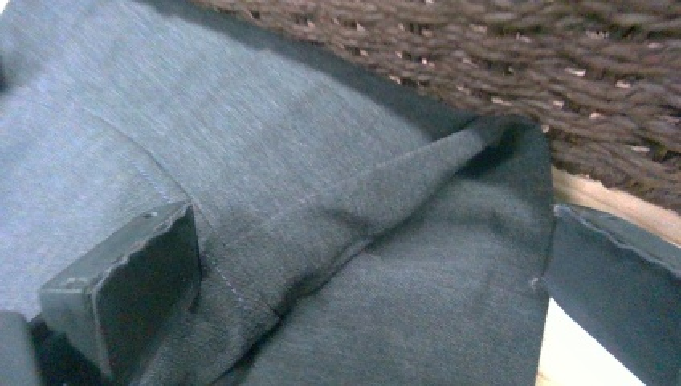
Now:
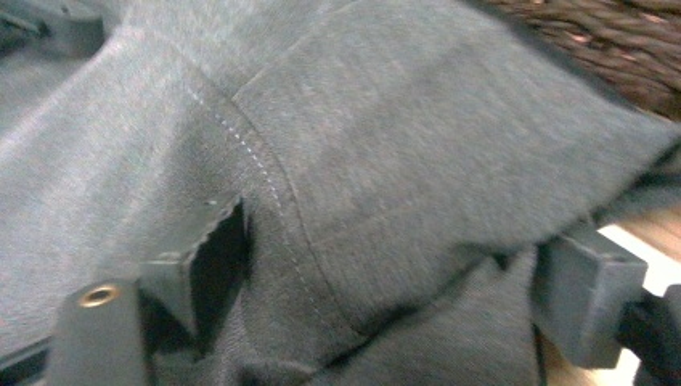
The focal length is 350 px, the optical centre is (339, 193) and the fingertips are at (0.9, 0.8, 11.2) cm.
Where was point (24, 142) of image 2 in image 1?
out of view
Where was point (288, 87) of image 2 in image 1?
[190, 132]
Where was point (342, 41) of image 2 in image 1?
[231, 93]
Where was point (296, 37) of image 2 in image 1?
[194, 97]
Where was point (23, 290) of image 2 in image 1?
out of view
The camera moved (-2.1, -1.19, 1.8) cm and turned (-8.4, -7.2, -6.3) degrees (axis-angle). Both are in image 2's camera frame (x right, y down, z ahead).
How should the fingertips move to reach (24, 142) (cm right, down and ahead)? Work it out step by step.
Same point in image 1: out of view, so can't triangulate
Estimated depth: about 16.1 cm
Right of the camera = (x - centre x) * depth / focal length = (24 - 339) * 16.1 / 350 = -14.5 cm
Down from the camera = (y - centre y) * depth / focal length = (142 - 193) * 16.1 / 350 = -2.3 cm
From the fingertips = (right, down, depth) - fingertips = (-14.5, -2.3, 16.1) - (0.9, 0.8, 11.2) = (-15.4, -3.1, 4.9) cm
Between the fingers? no
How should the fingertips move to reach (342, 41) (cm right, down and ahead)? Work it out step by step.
Same point in image 1: (231, 93)
Lens distortion: small
Corrected for the turn = (231, 93) rotated by (8.4, 7.2, 6.3) degrees = (288, 29)
Parallax in x = 288 - 342 = -54 px
Pixels from centre = 288 - 339 = -51 px
Depth = (focal length * move right - pixels from centre * move ahead) / parallax = (350 * (-2.1) - (-51) * 1.8) / (-54) = (-735 - (-91.8)) / (-54) = -643.2 / (-54) = 11.9 cm
Right of the camera = (x - centre x) * depth / focal length = (342 - 339) * 11.9 / 350 = 0.1 cm
Down from the camera = (y - centre y) * depth / focal length = (41 - 193) * 11.9 / 350 = -5.2 cm
From the fingertips = (right, down, depth) - fingertips = (0.1, -5.2, 11.9) - (0.9, 0.8, 11.2) = (-0.8, -6.0, 0.7) cm
Between the fingers? no
